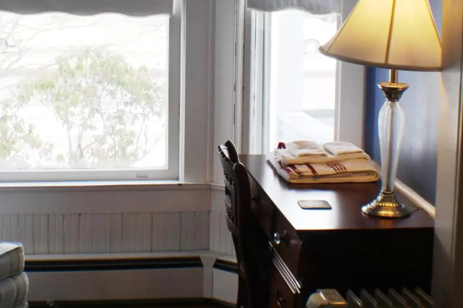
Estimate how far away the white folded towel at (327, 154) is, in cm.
258.8
